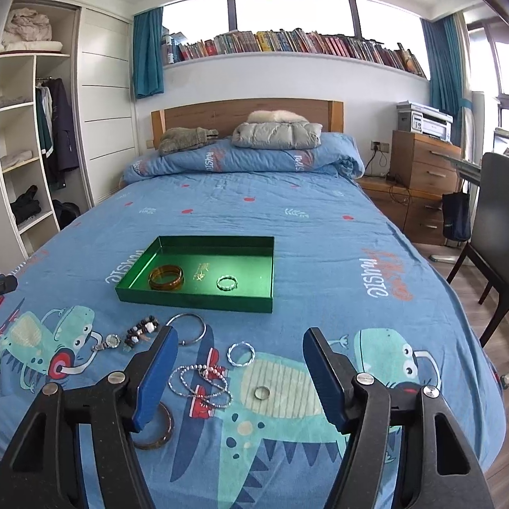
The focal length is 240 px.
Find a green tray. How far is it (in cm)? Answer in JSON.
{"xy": [253, 274], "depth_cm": 48.9}
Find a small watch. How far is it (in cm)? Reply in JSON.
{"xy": [109, 343], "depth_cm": 34.8}
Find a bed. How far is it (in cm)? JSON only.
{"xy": [333, 243], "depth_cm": 59.8}
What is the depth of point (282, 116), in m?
1.33
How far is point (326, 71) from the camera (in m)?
1.33
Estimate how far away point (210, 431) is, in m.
0.24
